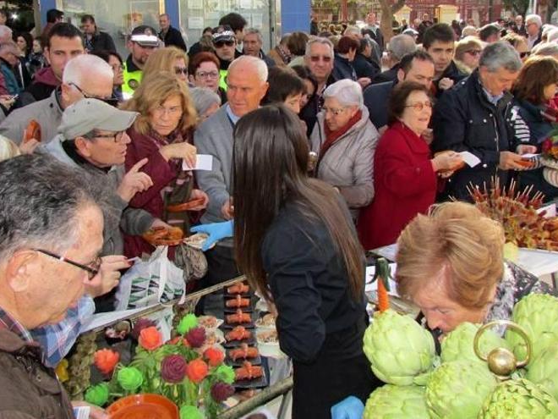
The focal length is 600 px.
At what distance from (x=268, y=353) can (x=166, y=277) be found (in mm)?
477

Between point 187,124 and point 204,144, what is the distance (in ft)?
0.49

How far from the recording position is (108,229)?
2434mm

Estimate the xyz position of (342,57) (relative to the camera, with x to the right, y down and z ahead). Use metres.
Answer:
(0.65, -1.55, 6.15)

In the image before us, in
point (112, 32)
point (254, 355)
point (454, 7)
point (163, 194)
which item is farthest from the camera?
point (454, 7)

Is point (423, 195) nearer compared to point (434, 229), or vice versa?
point (434, 229)

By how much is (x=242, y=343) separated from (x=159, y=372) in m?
0.53

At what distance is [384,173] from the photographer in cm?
345

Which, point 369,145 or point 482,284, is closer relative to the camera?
point 482,284

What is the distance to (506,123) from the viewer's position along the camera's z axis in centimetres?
411

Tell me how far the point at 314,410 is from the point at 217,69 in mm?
3188

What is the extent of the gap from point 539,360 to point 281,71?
3.22 metres

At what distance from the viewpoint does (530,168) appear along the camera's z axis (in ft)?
13.0

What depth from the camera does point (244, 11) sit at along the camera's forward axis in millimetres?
9669

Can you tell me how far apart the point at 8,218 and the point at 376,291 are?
172 cm

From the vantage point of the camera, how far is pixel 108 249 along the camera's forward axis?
8.54 feet

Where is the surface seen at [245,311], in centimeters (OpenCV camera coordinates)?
(-14, 42, 245)

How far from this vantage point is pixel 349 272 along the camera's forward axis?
184cm

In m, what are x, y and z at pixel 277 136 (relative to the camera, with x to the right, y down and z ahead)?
(0.00, -0.22, 1.79)

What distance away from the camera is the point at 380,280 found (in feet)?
7.12

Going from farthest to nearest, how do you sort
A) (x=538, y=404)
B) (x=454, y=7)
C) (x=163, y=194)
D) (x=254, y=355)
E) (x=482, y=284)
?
(x=454, y=7) → (x=163, y=194) → (x=254, y=355) → (x=482, y=284) → (x=538, y=404)

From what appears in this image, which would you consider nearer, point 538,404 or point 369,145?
point 538,404

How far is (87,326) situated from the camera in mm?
2072
